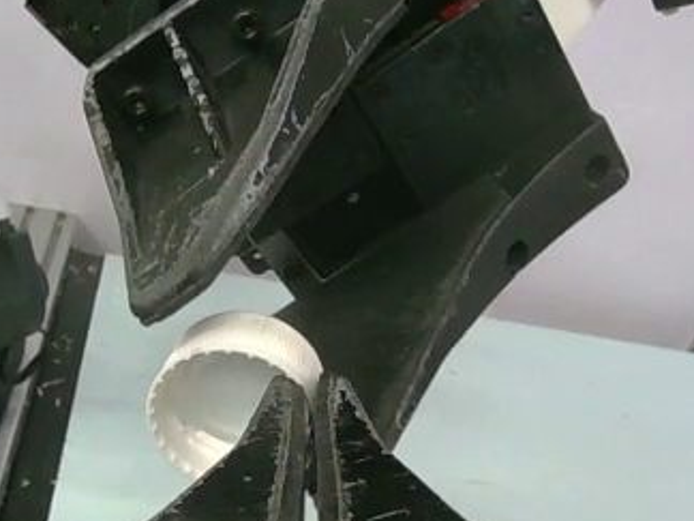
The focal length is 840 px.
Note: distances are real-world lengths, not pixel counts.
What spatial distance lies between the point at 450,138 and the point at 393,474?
0.134m

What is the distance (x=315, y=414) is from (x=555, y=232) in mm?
112

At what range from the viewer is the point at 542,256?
907 mm

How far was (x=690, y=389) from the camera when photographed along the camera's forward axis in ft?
2.823

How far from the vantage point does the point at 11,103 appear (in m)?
0.760

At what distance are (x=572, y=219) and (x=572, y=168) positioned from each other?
1.3cm

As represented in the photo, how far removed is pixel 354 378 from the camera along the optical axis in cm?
18.1

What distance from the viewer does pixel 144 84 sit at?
186 mm

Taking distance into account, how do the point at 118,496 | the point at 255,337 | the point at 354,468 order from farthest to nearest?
the point at 118,496
the point at 255,337
the point at 354,468

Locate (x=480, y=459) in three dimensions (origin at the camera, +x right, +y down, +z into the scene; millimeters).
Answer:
(107, 160, 670)

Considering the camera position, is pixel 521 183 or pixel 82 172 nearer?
pixel 521 183

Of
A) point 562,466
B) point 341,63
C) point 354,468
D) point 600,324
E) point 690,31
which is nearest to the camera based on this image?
point 354,468

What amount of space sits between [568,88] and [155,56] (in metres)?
0.105

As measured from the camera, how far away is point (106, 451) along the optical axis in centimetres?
56.8

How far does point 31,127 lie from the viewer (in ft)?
2.535

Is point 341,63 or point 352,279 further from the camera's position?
point 352,279

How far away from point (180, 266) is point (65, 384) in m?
0.513

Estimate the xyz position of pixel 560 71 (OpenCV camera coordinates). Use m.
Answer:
(0.054, -0.048, 0.217)

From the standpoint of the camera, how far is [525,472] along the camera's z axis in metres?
0.672

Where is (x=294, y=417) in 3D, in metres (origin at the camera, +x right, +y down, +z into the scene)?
(-0.008, 0.023, 0.121)

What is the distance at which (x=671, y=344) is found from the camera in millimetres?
987

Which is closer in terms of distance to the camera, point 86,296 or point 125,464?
point 125,464

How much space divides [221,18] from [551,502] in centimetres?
55.5
